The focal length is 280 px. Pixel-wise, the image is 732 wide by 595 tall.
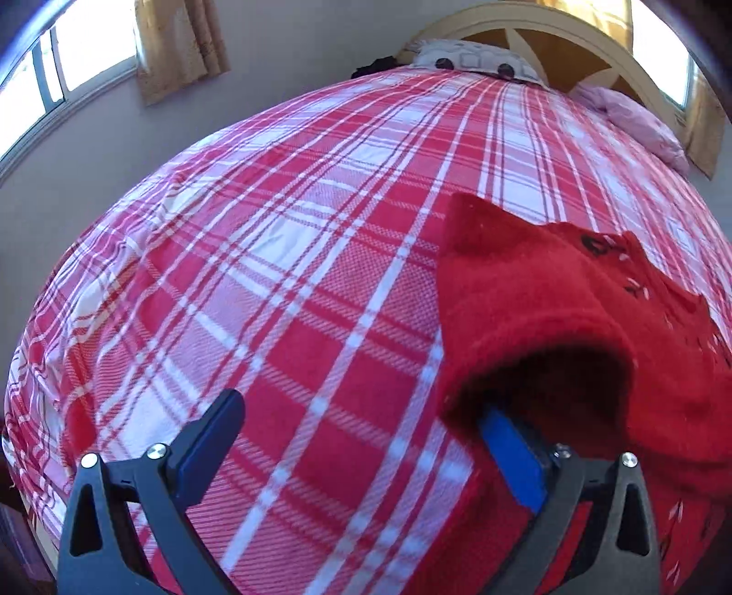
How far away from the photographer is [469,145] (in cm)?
27.5

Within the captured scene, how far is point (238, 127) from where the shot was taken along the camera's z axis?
384mm

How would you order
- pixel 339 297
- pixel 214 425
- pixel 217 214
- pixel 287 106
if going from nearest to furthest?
pixel 214 425, pixel 339 297, pixel 217 214, pixel 287 106

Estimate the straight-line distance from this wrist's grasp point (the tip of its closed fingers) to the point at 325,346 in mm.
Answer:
28

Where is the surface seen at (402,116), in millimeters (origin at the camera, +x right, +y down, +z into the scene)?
(64, -291, 338)

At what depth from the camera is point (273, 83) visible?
37.64 inches

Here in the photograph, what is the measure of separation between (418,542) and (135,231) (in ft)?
1.140

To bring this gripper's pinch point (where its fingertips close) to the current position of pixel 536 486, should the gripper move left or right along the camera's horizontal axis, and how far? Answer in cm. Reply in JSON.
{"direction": "right", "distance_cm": 5.1}

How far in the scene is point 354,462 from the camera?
0.359 feet

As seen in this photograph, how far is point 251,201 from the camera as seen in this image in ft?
0.744

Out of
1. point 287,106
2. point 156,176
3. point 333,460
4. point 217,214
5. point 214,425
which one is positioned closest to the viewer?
point 214,425

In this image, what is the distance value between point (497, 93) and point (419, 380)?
82.5cm

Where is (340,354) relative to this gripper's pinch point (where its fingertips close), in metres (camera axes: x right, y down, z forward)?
(-0.009, -0.015, 0.009)

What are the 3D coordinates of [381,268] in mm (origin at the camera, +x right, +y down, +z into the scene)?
(14, -28, 171)

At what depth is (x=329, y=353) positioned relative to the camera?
141 mm

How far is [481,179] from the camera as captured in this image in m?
0.229

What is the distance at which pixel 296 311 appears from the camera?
157 millimetres

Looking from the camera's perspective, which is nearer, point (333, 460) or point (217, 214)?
point (333, 460)

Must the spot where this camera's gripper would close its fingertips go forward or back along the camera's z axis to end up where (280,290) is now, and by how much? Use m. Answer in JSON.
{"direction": "forward", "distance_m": 0.036}

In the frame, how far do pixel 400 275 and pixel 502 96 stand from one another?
720mm

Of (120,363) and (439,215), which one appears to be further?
(439,215)

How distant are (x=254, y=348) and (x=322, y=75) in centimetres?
157.2

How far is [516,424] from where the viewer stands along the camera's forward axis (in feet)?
0.267

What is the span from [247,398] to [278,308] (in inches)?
2.19

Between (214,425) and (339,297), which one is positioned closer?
(214,425)

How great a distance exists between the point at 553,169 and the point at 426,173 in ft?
0.580

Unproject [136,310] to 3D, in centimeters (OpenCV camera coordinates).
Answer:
(-16.9, -0.3, 16.5)
